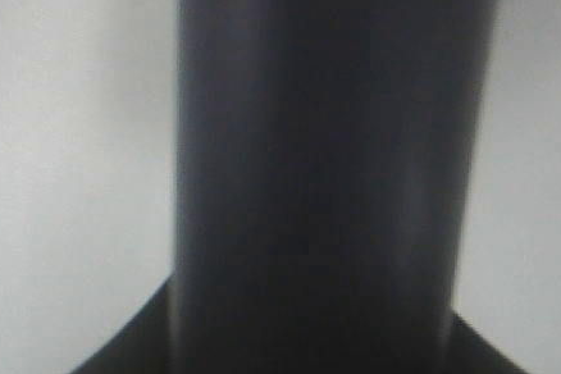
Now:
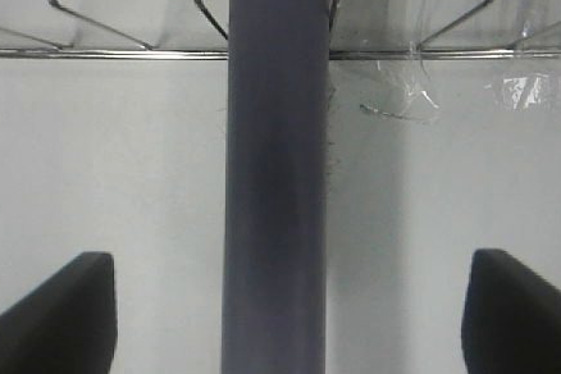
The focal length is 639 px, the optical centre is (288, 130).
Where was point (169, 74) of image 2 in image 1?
out of view
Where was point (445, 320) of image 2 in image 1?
out of view
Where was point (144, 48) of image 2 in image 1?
out of view
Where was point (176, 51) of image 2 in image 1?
out of view
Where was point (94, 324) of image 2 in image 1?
on the gripper
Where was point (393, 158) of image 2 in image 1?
out of view
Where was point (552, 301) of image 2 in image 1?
on the gripper
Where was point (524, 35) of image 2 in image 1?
out of view
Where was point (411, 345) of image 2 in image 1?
out of view
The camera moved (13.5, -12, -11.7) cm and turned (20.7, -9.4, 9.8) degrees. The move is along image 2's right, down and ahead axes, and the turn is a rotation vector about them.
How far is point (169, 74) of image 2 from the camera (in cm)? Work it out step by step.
In image 1: out of view, so can't triangulate
Depth by eye ≈ 27.3 cm
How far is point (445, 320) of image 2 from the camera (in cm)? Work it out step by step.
In image 1: out of view, so can't triangulate
Depth by eye ≈ 27.8 cm
